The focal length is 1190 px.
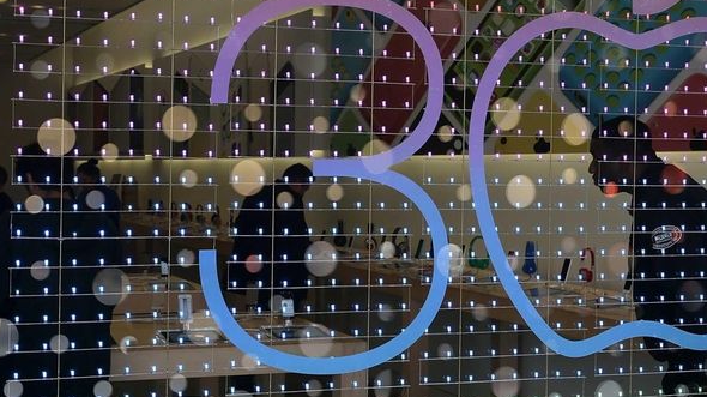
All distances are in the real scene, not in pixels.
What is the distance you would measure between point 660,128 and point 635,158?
0.57 ft

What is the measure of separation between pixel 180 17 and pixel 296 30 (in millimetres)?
436

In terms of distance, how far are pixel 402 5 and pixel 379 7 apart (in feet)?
0.31

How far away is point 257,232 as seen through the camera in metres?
4.48

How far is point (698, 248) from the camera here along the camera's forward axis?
199 inches

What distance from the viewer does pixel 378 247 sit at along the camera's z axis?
456cm

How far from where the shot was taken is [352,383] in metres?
4.59

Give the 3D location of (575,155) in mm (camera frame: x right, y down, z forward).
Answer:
(903, -175, 4821)

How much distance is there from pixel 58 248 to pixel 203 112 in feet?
2.35

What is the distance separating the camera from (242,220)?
445 centimetres

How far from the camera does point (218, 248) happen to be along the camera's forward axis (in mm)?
4418

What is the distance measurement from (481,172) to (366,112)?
52 cm

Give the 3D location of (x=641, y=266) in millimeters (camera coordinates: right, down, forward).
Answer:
(1203, 285, 4948)

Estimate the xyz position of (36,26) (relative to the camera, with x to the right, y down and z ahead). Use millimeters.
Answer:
(-1121, -606, 4247)

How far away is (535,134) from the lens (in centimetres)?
474

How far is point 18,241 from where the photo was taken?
13.9 ft

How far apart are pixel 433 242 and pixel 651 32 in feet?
4.28

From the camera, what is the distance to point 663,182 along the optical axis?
499 cm
